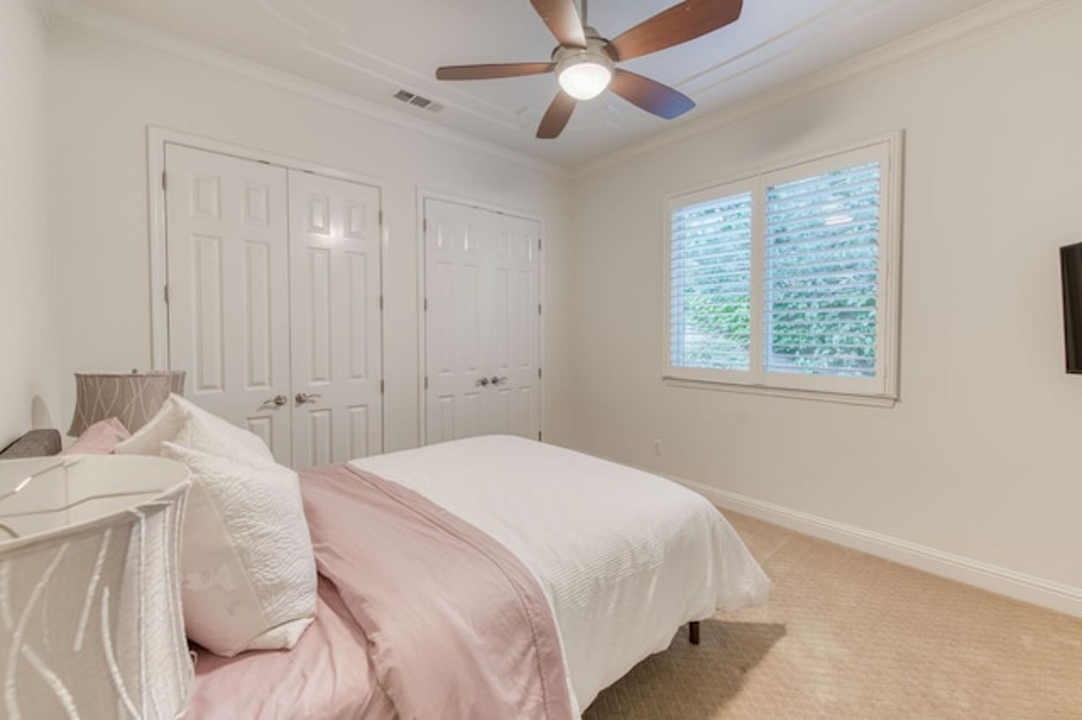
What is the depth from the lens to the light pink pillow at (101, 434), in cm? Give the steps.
Edges: (71, 454), (115, 417)
Actual size across the line of sight ≈ 17.6 cm
Size in the image = √((115 − 71)² + (454 − 417)²) = 57 px
Focal length ≈ 470 px
Distance from the camera = focal length × actual size / size in the image = 470 × 17.6 / 57 = 145.1 cm
